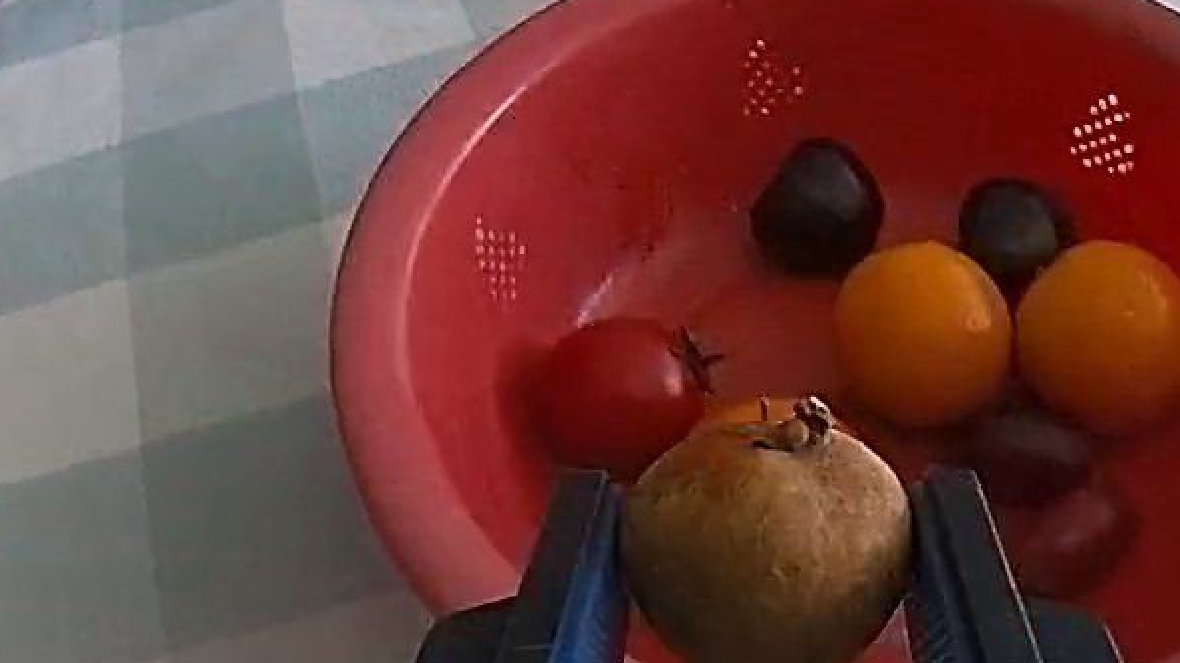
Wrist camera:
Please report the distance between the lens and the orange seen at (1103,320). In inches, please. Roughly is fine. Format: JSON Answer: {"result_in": 9}
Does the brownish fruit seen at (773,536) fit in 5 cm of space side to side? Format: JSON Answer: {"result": true}
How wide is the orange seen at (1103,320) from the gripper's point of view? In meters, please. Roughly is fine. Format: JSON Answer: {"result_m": 0.04}
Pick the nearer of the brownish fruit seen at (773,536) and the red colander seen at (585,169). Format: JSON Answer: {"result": "brownish fruit"}
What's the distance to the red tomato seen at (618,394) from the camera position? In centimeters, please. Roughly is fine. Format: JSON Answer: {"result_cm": 24}
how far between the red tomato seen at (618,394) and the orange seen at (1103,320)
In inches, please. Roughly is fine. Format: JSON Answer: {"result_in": 4}
